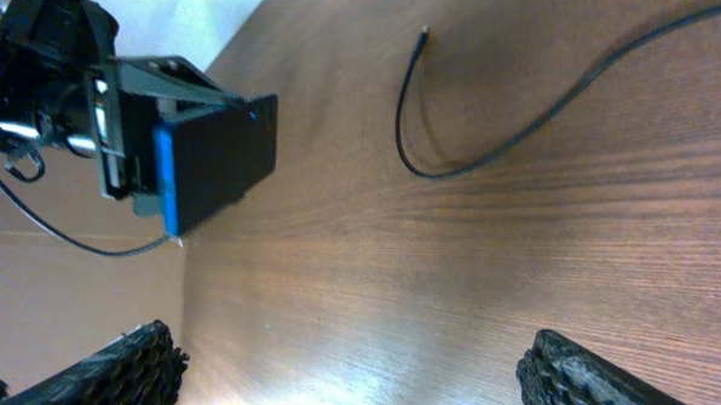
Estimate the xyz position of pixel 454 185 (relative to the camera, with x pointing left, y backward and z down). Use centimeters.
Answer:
(-7.4, -31.2, -1.3)

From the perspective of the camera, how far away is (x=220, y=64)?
0.862m

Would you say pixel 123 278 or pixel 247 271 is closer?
pixel 247 271

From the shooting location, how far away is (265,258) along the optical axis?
581mm

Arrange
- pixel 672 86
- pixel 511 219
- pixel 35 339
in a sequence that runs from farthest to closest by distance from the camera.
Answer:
1. pixel 35 339
2. pixel 511 219
3. pixel 672 86

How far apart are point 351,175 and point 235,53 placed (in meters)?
0.516

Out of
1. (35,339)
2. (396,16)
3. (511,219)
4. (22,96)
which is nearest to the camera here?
(511,219)

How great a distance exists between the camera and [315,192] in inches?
18.97

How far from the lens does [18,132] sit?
0.300 m

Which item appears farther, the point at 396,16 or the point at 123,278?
the point at 123,278

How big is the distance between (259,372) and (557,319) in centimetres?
45.1

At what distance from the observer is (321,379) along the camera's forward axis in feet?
1.427

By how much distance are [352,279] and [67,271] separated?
0.708m

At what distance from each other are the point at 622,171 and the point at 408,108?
0.189 metres

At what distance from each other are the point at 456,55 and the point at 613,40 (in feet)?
0.393

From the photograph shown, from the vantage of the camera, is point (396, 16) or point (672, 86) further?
point (396, 16)

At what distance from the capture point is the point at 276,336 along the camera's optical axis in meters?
0.529

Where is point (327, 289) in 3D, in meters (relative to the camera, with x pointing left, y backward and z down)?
(0.037, -0.442, 0.098)

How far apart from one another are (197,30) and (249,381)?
67.6cm

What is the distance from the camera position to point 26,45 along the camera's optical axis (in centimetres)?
29.4

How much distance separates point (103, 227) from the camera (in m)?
0.834

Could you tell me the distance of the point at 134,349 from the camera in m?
0.078

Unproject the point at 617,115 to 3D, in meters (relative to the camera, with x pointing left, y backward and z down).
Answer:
(-0.146, -0.223, -0.049)
